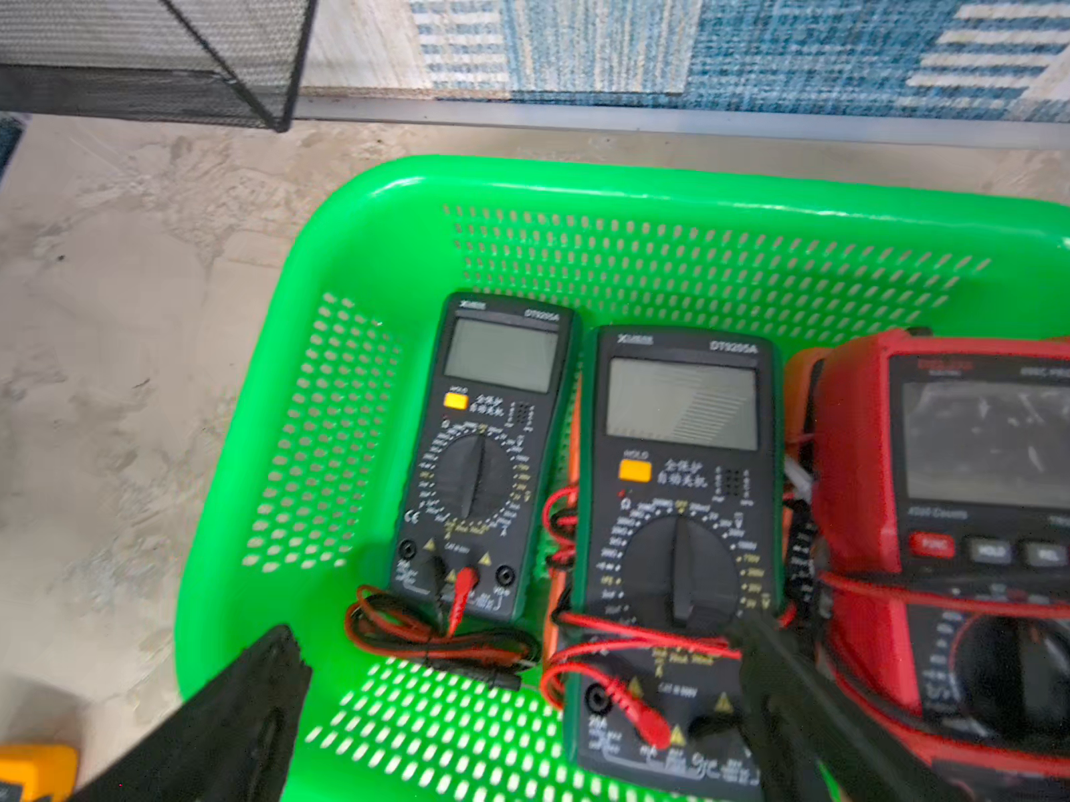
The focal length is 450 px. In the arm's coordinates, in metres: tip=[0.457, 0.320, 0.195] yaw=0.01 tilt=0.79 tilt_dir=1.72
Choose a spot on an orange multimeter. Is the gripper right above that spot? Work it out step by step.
Orange multimeter: at (19, 772)
Where the gripper would land: (552, 605)
Offset right in the picture ≈ -0.307 m
Offset up in the picture ≈ -0.093 m
Picture right, in the arm's axes = (cos(yaw), sin(yaw)) = (cos(0.01), sin(0.01)) = (1.000, 0.010)
Picture up, in the arm's axes = (-sin(yaw), cos(yaw)) = (-0.010, 1.000)
Move = offset right × picture right + offset up × picture up = -0.307 × (1.000, 0.010) + (-0.093) × (-0.010, 1.000) = (-0.306, -0.096) m
New position = tip + move = (0.457, 0.320) + (-0.306, -0.096) = (0.151, 0.224) m
Length of the move = √((-0.306)² + (-0.096)²) = 0.321 m
Lined up (within 0.02 m)? 0.321 ≥ 0.02, so no
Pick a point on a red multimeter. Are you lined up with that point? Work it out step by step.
Red multimeter: at (982, 513)
Where the gripper would land: (552, 605)
Offset right in the picture ≈ 0.141 m
Offset up in the picture ≈ 0.032 m
Picture right, in the arm's axes = (cos(yaw), sin(yaw)) = (cos(0.01), sin(0.01)) = (1.000, 0.010)
Picture up, in the arm's axes = (-sin(yaw), cos(yaw)) = (-0.010, 1.000)
Move = offset right × picture right + offset up × picture up = 0.141 × (1.000, 0.010) + 0.032 × (-0.010, 1.000) = (0.141, 0.033) m
New position = tip + move = (0.457, 0.320) + (0.141, 0.033) = (0.598, 0.353) m
Length of the move = √(0.141² + 0.033²) = 0.145 m
Lined up (within 0.02 m)? 0.145 ≥ 0.02, so no
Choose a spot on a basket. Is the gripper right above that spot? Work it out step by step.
Basket: at (803, 262)
Where the gripper would land: (552, 605)
Offset right in the picture ≈ 0.120 m
Offset up in the picture ≈ 0.141 m
Picture right, in the arm's axes = (cos(yaw), sin(yaw)) = (cos(0.01), sin(0.01)) = (1.000, 0.010)
Picture up, in the arm's axes = (-sin(yaw), cos(yaw)) = (-0.010, 1.000)
Move = offset right × picture right + offset up × picture up = 0.120 × (1.000, 0.010) + 0.141 × (-0.010, 1.000) = (0.119, 0.142) m
New position = tip + move = (0.457, 0.320) + (0.119, 0.142) = (0.576, 0.462) m
Length of the move = √(0.119² + 0.142²) = 0.185 m
Lined up (within 0.02 m)? 0.185 ≥ 0.02, so no
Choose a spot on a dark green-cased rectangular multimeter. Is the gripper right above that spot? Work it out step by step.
Dark green-cased rectangular multimeter: at (491, 427)
Where the gripper would land: (552, 605)
Offset right in the picture ≈ -0.035 m
Offset up in the picture ≈ 0.082 m
Picture right, in the arm's axes = (cos(yaw), sin(yaw)) = (cos(0.01), sin(0.01)) = (1.000, 0.010)
Picture up, in the arm's axes = (-sin(yaw), cos(yaw)) = (-0.010, 1.000)
Move = offset right × picture right + offset up × picture up = -0.035 × (1.000, 0.010) + 0.082 × (-0.010, 1.000) = (-0.036, 0.082) m
New position = tip + move = (0.457, 0.320) + (-0.036, 0.082) = (0.421, 0.402) m
Length of the move = √((-0.036)² + 0.082²) = 0.090 m
Lined up (within 0.02 m)? 0.090 ≥ 0.02, so no
